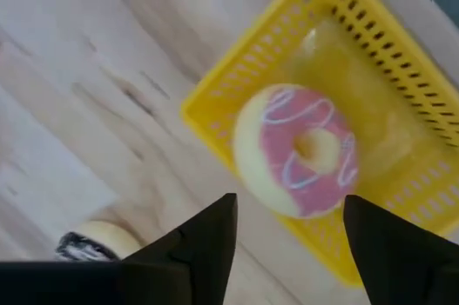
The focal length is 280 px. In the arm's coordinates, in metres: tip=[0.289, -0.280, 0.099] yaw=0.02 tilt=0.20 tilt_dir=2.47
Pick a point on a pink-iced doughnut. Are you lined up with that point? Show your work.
Pink-iced doughnut: at (297, 160)
Spot straight below the gripper: (297, 176)
Gap right in the picture ~ -0.001 m
Gap up in the picture ~ 0.008 m
Picture right, in the arm's axes = (cos(yaw), sin(yaw)) = (cos(0.02), sin(0.02)) = (1.000, 0.020)
Picture up, in the arm's axes = (-sin(yaw), cos(yaw)) = (-0.020, 1.000)
Move = gap right * picture right + gap up * picture up = -0.001 * (1.000, 0.020) + 0.008 * (-0.020, 1.000) = (-0.001, 0.008) m
New position = tip + move = (0.289, -0.280) + (-0.001, 0.008) = (0.288, -0.272) m
Length of the move = sqrt((-0.001)**2 + 0.008**2) = 0.008 m
Lined up (within 0.02 m)? 0.008 < 0.02, so yes
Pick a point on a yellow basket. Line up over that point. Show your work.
Yellow basket: at (421, 149)
Spot straight below the gripper: (297, 176)
Gap right in the picture ~ 0.083 m
Gap up in the picture ~ 0.005 m
Picture right, in the arm's axes = (cos(yaw), sin(yaw)) = (cos(0.02), sin(0.02)) = (1.000, 0.020)
Picture up, in the arm's axes = (-sin(yaw), cos(yaw)) = (-0.020, 1.000)
Move = gap right * picture right + gap up * picture up = 0.083 * (1.000, 0.020) + 0.005 * (-0.020, 1.000) = (0.083, 0.007) m
New position = tip + move = (0.289, -0.280) + (0.083, 0.007) = (0.372, -0.273) m
Length of the move = sqrt(0.083**2 + 0.007**2) = 0.083 m
Lined up before the move (within 0.02 m)? 0.083 >= 0.02, so no
